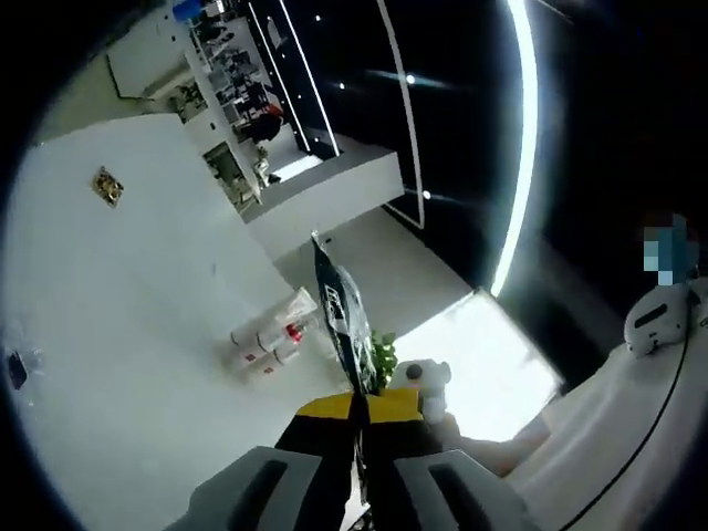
Which one is more distant from the lens: the surface at (288, 95) or the surface at (455, 405)? -> the surface at (288, 95)
how far is it the surface at (273, 250) to the surface at (288, 95)
[m] -> 4.92 meters
So how far away from us is the surface at (221, 164) in this picture in m? -> 2.40 meters
I'd like the distance from the camera to the surface at (273, 250). [m] -> 2.82 meters
Which has the lower depth value, the surface at (512, 368) or the surface at (200, 300)? -> the surface at (200, 300)
The surface at (297, 218) — depth in m? -> 2.68 meters
Could you work out the distance between the surface at (200, 300) and the surface at (297, 218) in m? -> 2.54 meters
Estimate the real-world distance between the surface at (512, 368) and the surface at (455, 405). [m] -> 0.83 meters
